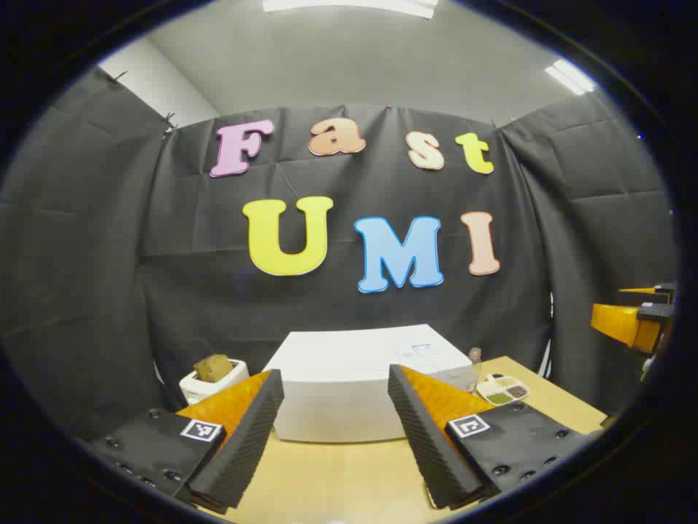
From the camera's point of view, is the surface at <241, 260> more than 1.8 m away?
no
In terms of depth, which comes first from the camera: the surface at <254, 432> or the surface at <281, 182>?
surface at <254, 432>
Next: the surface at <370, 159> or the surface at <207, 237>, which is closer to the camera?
surface at <207, 237>
